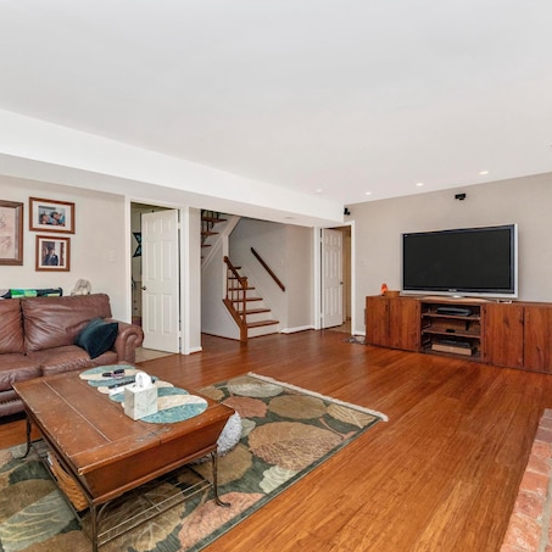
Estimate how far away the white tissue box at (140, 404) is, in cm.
169.1
